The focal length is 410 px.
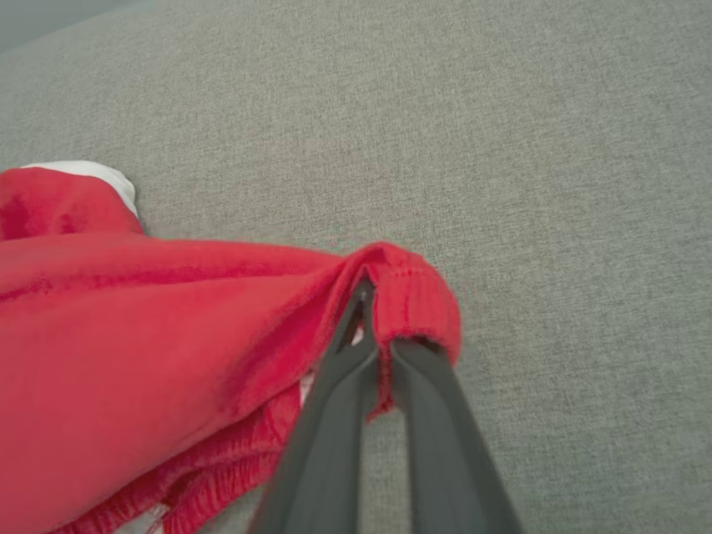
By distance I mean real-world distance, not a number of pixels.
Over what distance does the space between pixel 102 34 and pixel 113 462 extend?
12.64 inches

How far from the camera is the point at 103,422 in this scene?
113mm

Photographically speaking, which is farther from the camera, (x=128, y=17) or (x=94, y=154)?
(x=128, y=17)

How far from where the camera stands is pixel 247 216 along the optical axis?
201 millimetres

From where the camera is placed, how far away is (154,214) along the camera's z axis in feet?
0.71

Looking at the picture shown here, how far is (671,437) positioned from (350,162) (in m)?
0.17

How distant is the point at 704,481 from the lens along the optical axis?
0.13 metres

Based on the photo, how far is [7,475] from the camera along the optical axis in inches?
4.64

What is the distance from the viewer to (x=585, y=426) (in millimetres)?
143

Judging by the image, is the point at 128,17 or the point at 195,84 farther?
the point at 128,17

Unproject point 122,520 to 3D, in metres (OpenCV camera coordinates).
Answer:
(-0.079, 0.086, 0.140)

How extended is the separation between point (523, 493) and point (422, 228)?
4.22 inches

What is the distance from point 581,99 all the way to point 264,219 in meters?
0.16

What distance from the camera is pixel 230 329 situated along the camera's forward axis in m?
0.11

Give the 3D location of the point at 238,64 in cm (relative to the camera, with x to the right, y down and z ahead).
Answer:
(-7.0, -12.1, 24.3)

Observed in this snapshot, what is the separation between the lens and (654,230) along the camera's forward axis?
0.513 feet

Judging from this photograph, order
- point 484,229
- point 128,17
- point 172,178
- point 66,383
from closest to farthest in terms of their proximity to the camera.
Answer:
point 66,383
point 484,229
point 172,178
point 128,17

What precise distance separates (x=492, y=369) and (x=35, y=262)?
0.534 ft

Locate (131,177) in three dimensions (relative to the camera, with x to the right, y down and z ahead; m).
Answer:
(-0.125, -0.050, 0.230)

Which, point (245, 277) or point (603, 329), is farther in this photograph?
point (603, 329)

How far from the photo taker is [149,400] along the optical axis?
11.0 centimetres

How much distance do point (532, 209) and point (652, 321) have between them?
0.201 ft

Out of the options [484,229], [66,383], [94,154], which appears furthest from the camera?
[94,154]
